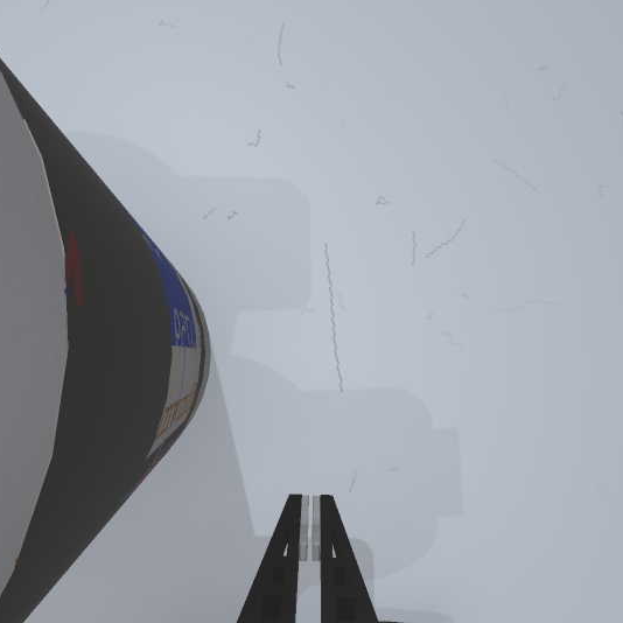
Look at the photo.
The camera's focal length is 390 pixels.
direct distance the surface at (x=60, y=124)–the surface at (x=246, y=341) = 80 mm
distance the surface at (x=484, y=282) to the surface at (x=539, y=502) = 68 mm
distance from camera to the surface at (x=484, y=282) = 123 mm
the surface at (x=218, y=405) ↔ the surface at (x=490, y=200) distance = 107 mm
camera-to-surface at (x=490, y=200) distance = 127 mm
